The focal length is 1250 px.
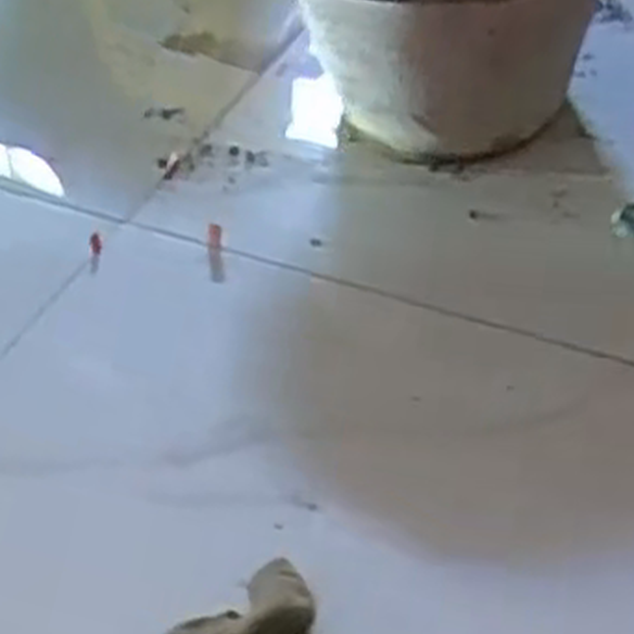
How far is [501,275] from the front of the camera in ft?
2.40

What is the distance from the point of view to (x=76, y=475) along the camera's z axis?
67.0 cm

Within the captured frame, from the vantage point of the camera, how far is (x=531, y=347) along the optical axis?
68.9 cm

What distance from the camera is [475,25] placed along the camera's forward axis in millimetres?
694

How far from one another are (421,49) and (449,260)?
12.6cm

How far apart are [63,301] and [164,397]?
4.92 inches

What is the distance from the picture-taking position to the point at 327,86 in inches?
32.79

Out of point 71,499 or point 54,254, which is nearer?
point 71,499

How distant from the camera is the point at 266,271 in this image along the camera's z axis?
0.77m

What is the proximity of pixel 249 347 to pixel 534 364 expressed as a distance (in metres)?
0.16

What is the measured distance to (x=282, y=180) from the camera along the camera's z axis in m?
0.83

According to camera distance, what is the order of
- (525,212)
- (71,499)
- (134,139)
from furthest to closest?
1. (134,139)
2. (525,212)
3. (71,499)

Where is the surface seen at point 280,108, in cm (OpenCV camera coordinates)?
(-2.4, -14.4, 87.0)

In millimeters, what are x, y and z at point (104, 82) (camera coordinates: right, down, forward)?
(-159, -176, 954)

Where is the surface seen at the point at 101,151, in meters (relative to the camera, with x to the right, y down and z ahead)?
(-0.145, -0.111, 0.853)

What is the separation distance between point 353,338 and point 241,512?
0.431 ft

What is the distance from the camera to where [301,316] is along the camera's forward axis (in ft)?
2.39

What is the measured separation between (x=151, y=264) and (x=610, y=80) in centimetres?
34.8

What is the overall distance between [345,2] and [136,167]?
0.21m

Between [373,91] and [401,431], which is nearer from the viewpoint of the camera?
[401,431]

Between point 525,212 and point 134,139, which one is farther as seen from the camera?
point 134,139

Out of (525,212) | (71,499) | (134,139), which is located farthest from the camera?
(134,139)

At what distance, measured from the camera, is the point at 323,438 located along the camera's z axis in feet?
2.18
